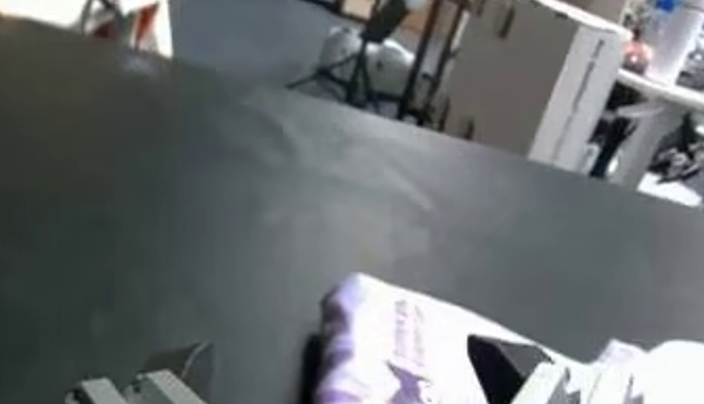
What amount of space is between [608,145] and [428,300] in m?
2.345

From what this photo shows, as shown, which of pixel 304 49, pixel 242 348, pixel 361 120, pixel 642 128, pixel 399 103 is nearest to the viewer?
pixel 242 348

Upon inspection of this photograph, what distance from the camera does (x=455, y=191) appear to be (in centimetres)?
51.8

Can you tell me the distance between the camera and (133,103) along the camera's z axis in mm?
478

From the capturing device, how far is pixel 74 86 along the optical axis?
1.554 feet

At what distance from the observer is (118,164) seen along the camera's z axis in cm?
39.0

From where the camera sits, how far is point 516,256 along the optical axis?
1.469 ft

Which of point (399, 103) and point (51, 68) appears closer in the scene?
point (51, 68)

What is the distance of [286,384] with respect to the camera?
0.266 m

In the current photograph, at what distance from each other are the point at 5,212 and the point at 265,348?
140mm

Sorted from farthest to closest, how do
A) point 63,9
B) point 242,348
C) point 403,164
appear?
point 63,9 > point 403,164 > point 242,348

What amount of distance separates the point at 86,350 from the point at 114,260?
0.064 metres

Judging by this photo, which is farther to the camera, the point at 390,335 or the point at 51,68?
the point at 51,68

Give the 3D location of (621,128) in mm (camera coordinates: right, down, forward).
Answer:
(937, -257, 2442)

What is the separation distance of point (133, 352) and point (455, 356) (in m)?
0.121

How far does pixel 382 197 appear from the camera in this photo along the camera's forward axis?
0.463m

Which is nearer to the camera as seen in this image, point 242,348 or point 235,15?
point 242,348

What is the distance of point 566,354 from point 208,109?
0.306 m

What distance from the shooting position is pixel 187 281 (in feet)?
1.012

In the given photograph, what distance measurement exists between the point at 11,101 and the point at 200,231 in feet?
0.569

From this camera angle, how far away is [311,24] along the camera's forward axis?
5126mm

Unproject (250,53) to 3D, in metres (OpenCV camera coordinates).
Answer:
(-0.585, -0.848, 3.891)

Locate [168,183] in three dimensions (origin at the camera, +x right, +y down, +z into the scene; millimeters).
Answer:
(-105, -11, 388)
